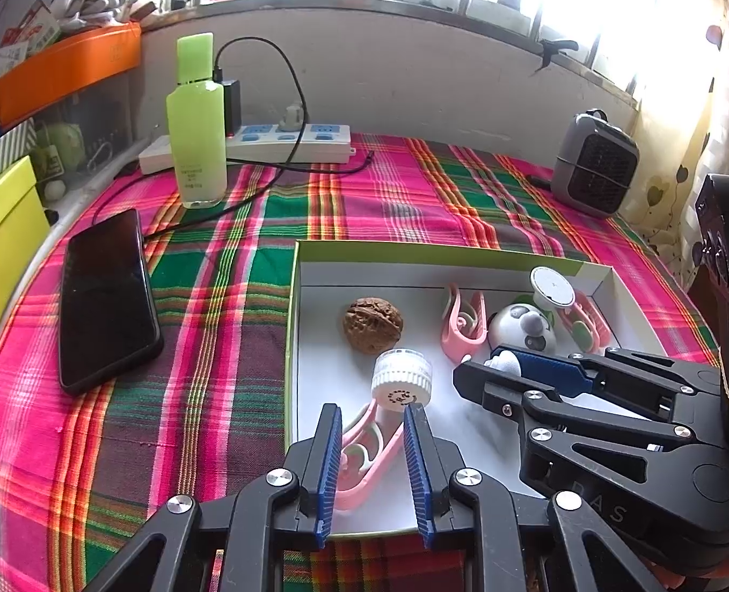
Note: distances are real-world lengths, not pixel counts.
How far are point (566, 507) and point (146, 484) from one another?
0.162 metres

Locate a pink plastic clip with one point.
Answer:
(366, 462)

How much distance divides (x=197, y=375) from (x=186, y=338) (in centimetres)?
2.7

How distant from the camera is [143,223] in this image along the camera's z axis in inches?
9.52

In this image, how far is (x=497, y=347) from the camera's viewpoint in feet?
0.551

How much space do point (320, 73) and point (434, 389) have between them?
1.614 feet

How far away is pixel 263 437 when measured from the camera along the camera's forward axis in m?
0.135

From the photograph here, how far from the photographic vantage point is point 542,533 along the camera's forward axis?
54 mm

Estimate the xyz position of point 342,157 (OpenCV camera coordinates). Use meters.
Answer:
(-0.024, -0.153, 0.342)

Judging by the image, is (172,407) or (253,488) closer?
(253,488)

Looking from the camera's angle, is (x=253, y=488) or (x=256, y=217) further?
(x=256, y=217)

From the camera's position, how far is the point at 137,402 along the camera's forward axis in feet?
0.441

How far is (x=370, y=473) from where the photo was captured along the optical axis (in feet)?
0.377

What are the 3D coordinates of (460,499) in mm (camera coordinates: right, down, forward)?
(24, 50, 68)

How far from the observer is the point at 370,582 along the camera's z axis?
0.094 m

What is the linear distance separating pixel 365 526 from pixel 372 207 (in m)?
0.236

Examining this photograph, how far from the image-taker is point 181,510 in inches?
2.24

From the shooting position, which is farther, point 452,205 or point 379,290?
point 452,205
